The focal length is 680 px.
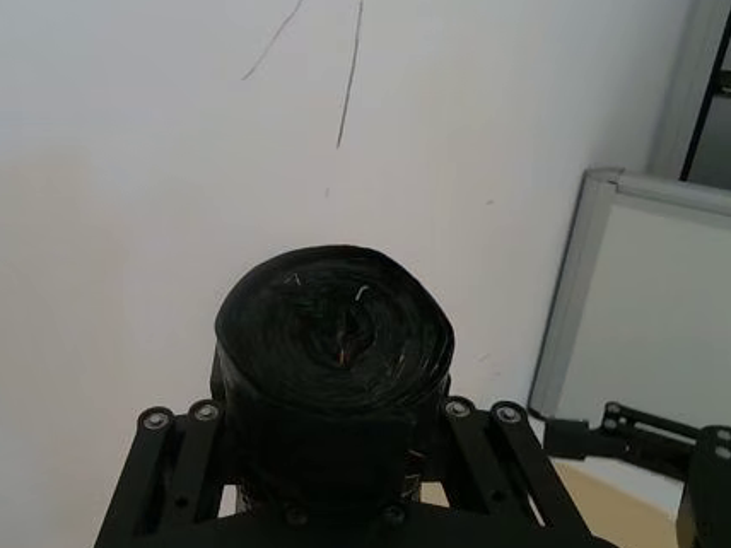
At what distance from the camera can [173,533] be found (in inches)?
4.76

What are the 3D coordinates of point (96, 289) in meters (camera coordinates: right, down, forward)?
(-0.113, 0.006, 0.274)

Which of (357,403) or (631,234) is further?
(631,234)

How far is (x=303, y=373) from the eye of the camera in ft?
0.452

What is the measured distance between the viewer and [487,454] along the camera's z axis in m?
0.149

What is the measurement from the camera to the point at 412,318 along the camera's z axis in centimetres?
14.7

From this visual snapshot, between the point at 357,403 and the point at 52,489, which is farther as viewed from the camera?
the point at 52,489

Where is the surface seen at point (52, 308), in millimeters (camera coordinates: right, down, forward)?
(-126, 14, 260)

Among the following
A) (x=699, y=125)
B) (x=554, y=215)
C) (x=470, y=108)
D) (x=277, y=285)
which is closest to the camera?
(x=277, y=285)

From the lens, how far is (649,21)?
0.774 m

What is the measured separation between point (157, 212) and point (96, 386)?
0.085m

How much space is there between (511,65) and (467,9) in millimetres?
96

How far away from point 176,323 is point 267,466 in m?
0.192

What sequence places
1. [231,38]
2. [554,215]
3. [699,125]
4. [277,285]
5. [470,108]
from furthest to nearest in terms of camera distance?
[699,125] > [554,215] > [470,108] > [231,38] > [277,285]

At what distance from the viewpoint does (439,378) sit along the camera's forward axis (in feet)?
0.460

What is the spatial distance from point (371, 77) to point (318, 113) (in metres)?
0.046

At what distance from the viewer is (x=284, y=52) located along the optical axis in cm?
30.9

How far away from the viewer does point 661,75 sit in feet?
2.964

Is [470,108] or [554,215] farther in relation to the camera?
[554,215]

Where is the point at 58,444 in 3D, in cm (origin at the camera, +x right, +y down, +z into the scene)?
(-14.0, 7.8, 29.5)

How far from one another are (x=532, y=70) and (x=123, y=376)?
403mm

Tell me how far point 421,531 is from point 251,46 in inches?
9.07

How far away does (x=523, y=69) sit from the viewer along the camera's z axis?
0.535 meters
